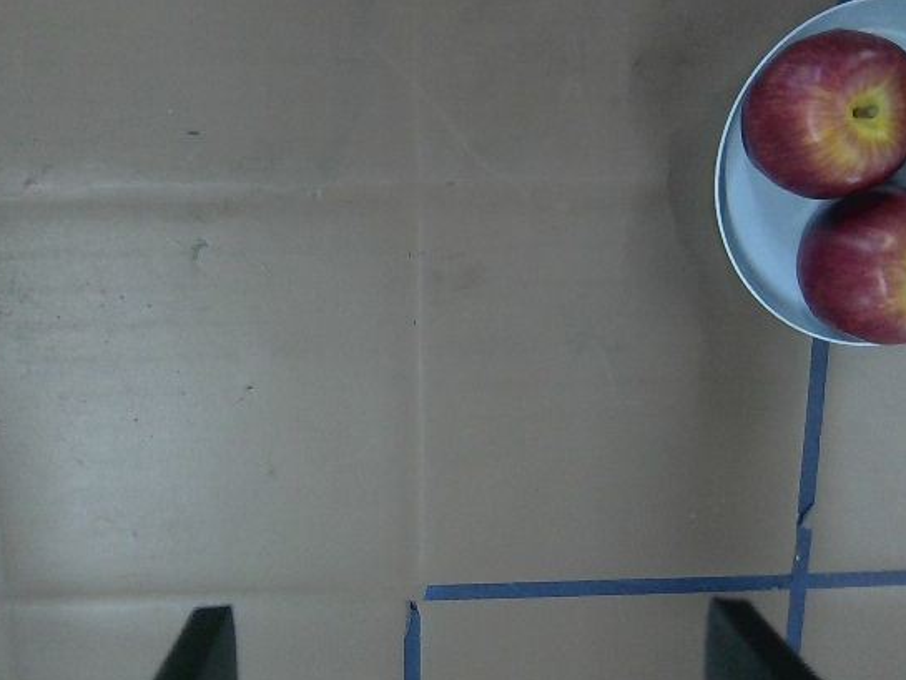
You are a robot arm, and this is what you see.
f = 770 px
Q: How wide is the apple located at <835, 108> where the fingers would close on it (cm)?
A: about 7.8cm
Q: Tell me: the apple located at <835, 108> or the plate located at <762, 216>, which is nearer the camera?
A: the apple
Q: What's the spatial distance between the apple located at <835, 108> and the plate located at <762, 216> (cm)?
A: about 8.2cm
